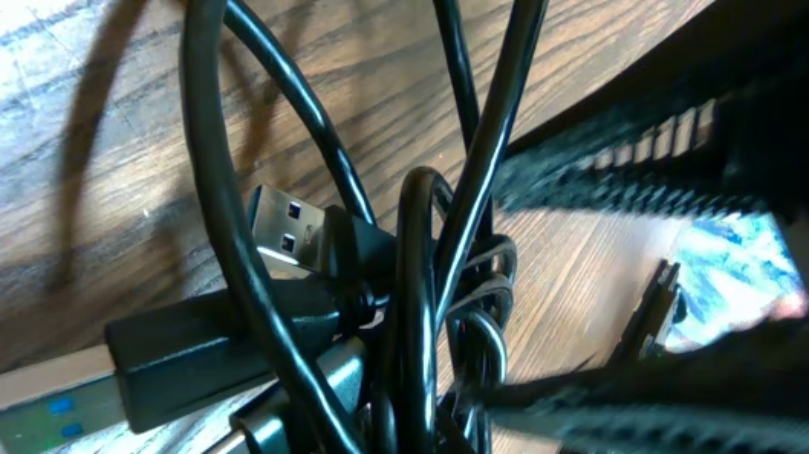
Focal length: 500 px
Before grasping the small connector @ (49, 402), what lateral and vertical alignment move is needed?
Left by 4.1 cm / up by 3.0 cm.
